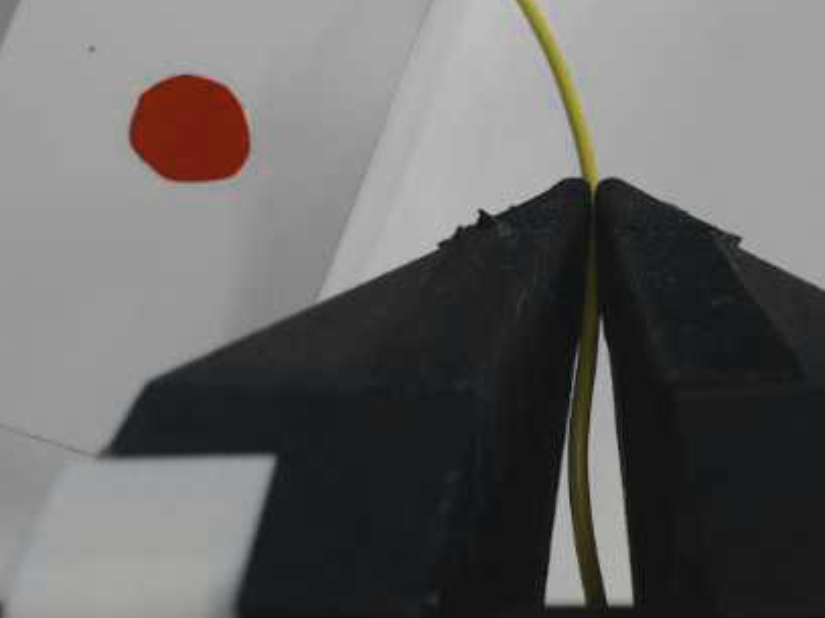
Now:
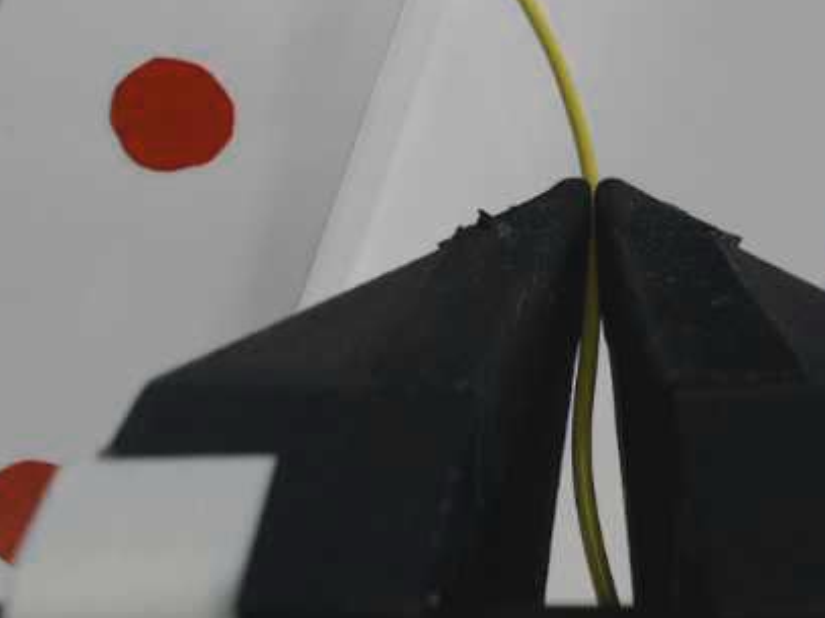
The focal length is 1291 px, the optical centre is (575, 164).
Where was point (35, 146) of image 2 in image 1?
out of view
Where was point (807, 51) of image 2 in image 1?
out of view
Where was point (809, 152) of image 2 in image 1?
out of view
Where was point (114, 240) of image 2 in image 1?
out of view
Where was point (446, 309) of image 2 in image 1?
on the gripper
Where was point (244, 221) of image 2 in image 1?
out of view
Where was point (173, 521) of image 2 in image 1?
on the gripper
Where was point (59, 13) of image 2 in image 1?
out of view
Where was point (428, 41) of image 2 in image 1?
out of view
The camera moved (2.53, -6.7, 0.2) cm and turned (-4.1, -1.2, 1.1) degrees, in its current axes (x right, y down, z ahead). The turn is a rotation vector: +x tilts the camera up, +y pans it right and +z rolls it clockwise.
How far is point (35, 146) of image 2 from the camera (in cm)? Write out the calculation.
Match in image 1: out of view, so can't triangulate
Estimated depth ≈ 18.1 cm
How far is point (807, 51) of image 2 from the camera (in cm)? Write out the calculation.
Match in image 1: out of view, so can't triangulate
Estimated depth ≈ 22.2 cm
